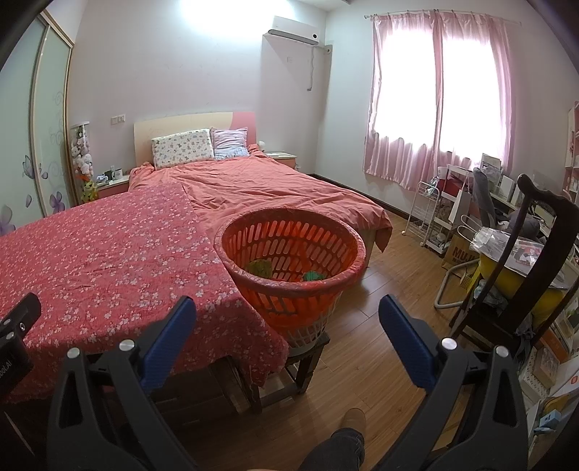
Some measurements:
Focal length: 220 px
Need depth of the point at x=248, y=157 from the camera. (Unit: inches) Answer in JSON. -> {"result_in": 92.0}
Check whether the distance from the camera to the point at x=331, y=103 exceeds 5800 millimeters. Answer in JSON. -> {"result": false}
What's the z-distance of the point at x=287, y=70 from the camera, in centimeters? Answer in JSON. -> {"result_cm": 245.5}
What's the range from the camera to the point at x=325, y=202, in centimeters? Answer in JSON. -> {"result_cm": 124.3}
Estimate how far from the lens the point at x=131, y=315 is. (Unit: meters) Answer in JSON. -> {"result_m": 0.197}
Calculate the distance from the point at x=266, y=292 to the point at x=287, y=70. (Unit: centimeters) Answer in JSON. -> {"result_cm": 322.3}
